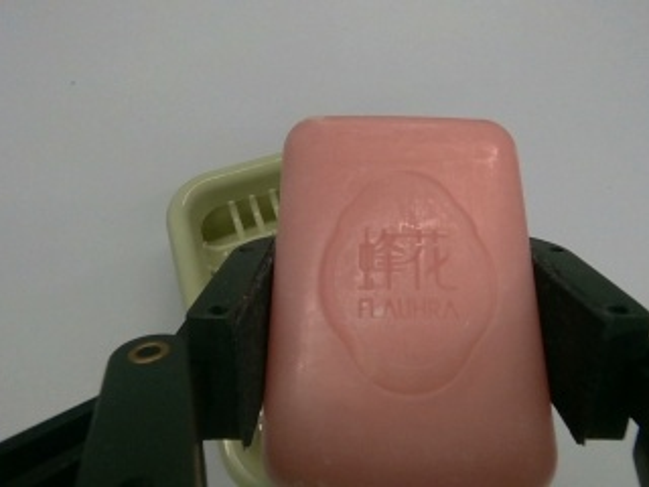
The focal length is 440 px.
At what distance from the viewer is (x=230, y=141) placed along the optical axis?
9.02 inches

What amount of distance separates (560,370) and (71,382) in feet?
0.564

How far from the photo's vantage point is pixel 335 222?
0.080 metres

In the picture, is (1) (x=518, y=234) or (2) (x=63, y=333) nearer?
(1) (x=518, y=234)

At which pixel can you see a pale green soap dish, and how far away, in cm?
(224, 218), 18.8 cm

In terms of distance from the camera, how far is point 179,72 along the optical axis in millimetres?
253

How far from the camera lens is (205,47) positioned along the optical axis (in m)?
0.263

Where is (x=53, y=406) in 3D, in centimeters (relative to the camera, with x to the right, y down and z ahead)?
(-10.1, 6.1, 16.9)

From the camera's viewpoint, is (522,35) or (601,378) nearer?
(601,378)

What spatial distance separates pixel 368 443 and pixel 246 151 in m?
0.181

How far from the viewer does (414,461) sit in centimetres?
6.9

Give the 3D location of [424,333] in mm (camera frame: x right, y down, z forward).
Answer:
(17, 15, 74)

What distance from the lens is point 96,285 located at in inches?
7.57

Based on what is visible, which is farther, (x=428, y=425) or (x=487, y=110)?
(x=487, y=110)

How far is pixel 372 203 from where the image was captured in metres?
0.080

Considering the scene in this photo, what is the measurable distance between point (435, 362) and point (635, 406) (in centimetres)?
3.2

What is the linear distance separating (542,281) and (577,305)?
11 millimetres

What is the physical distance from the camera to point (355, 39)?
266 mm
